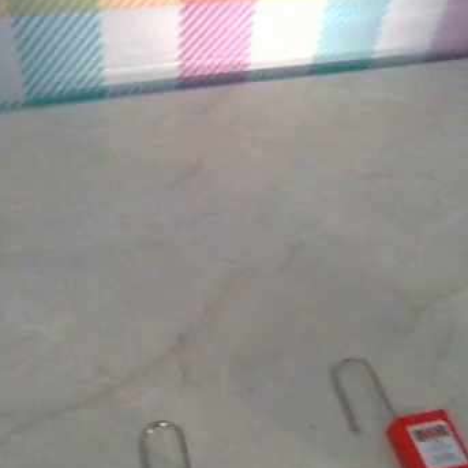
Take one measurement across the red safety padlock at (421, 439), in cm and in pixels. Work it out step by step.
Real span ≈ 4.5 cm
Edges: (398, 460), (448, 416)
Span in the image = √((448 − 398)² + (460 − 416)²) = 67 px
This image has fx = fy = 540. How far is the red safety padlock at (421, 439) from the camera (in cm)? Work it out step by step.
Depth = focal length × real span / span in the image = 540 × 4.5 / 67 = 36.3 cm
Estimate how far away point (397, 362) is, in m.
0.403
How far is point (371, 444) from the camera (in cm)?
36.1
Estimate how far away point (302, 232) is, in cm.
47.9
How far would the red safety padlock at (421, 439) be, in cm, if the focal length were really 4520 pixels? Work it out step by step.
Depth = focal length × real span / span in the image = 4520 × 4.5 / 67 = 303.6 cm
